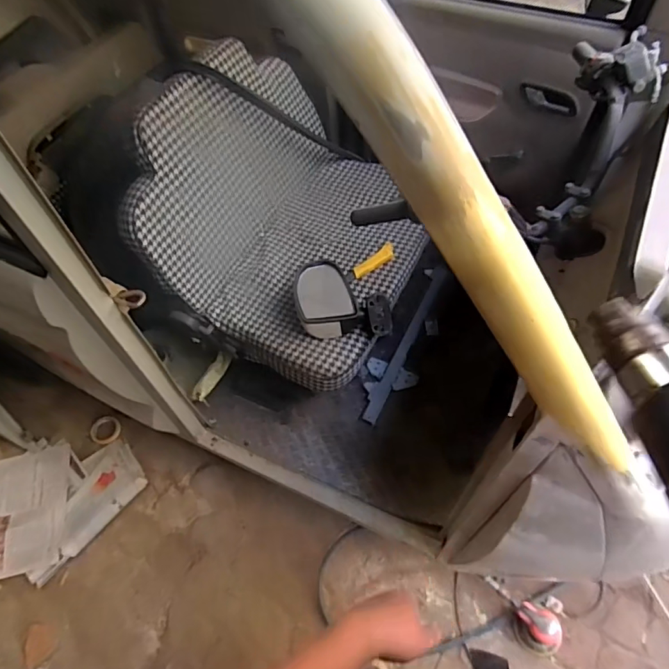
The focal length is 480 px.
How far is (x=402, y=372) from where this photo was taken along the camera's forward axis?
134.7 centimetres

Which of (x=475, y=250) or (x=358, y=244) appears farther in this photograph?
(x=358, y=244)

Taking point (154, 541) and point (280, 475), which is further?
point (154, 541)

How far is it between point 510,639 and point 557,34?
146.0 cm

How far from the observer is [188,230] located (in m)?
1.052

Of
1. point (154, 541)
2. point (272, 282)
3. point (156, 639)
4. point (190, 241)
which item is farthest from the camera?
point (154, 541)

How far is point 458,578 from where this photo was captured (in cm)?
133.7

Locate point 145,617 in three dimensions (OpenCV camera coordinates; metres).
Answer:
(-0.527, 0.789, 1.334)

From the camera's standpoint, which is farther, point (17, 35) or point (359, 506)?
point (17, 35)

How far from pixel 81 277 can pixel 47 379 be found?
3.222 feet

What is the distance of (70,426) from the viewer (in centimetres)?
162.7

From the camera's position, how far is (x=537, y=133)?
120.6cm

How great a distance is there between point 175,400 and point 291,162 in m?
0.681

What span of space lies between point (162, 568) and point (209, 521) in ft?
0.578

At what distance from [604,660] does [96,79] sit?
2210 mm

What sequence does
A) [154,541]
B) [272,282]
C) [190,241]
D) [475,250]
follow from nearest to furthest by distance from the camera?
1. [475,250]
2. [190,241]
3. [272,282]
4. [154,541]

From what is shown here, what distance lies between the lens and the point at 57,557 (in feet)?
4.619

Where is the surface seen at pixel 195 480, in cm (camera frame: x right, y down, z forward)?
(-44.4, 46.7, 152.5)

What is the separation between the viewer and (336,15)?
0.248 meters

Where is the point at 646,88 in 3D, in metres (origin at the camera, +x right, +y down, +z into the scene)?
(0.531, -0.420, 0.814)

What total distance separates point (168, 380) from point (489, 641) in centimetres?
106.5

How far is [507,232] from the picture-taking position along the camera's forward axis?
13.41 inches

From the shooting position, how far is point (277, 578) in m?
1.372
